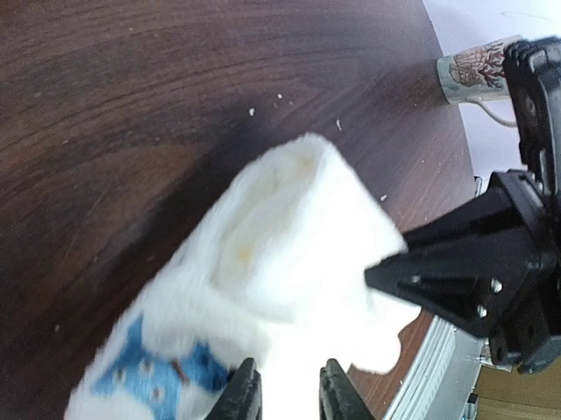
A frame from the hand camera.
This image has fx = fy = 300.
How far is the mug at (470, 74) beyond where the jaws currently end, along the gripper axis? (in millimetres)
310 millimetres.
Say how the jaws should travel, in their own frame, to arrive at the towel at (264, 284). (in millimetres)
9 millimetres left / 26 millimetres up / 17 millimetres forward.
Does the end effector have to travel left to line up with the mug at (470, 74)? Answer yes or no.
No.
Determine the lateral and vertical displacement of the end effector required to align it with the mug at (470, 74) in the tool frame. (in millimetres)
245 millimetres right / 135 millimetres up.
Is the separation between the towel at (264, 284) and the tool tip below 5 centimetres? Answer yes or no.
Yes.
